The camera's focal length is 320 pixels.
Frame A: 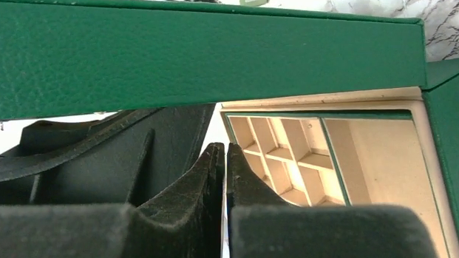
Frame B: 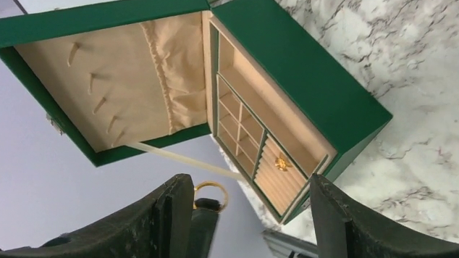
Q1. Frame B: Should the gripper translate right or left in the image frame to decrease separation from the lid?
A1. left

